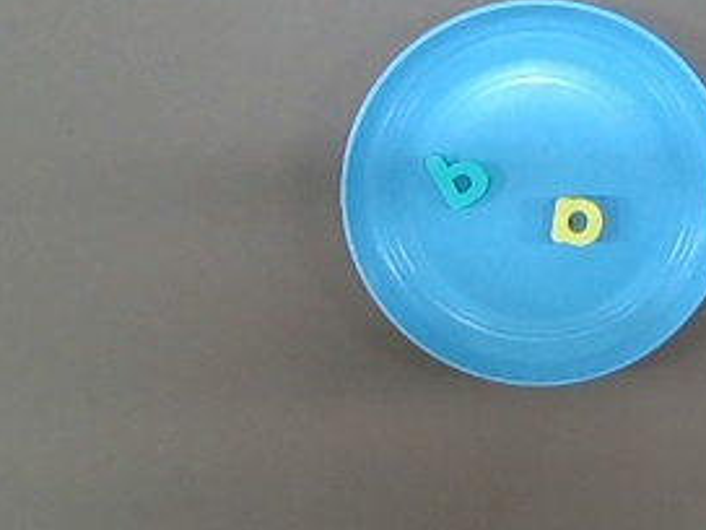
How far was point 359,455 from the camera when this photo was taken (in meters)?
0.574

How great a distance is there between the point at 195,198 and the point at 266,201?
0.037 m

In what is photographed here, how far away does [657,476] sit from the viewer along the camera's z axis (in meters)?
0.549

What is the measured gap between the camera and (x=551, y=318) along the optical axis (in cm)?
52.8

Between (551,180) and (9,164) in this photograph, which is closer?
(551,180)

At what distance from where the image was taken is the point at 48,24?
538mm

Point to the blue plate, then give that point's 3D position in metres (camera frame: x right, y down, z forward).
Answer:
(543, 323), at (0.102, 0.031, 0.528)

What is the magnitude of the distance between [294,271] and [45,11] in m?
0.182

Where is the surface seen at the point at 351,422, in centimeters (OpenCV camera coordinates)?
(0.1, 8.8, 56.9)

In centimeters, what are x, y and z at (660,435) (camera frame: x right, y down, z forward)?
(17.1, 9.5, 54.2)

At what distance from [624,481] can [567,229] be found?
15.5cm

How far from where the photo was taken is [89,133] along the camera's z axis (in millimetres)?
550

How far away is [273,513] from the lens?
592 millimetres

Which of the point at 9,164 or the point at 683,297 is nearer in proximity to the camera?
the point at 683,297

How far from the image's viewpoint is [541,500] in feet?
1.849

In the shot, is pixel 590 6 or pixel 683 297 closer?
pixel 590 6

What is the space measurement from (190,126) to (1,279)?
0.457ft

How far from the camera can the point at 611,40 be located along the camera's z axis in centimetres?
48.0
